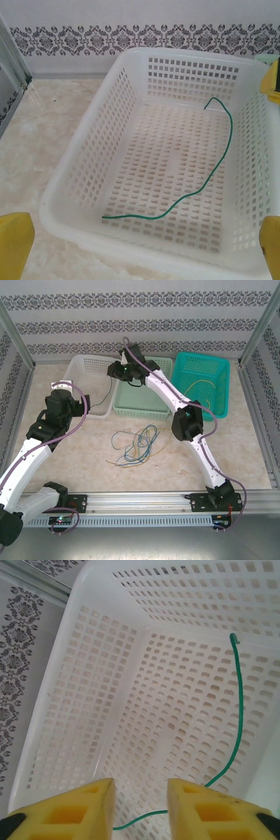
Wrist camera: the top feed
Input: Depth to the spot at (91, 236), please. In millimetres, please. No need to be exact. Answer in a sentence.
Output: Along the camera's viewing axis, the spot at (91, 236) is 232 mm out.
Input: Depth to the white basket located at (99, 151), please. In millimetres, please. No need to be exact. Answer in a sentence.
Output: Along the camera's viewing axis, the white basket located at (99, 151) is 352 mm out.
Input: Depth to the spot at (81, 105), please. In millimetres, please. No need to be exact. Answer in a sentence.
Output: Along the camera's viewing axis, the spot at (81, 105) is 497 mm out.
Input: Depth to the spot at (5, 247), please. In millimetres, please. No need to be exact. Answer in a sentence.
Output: Along the camera's viewing axis, the spot at (5, 247) is 79 mm out.
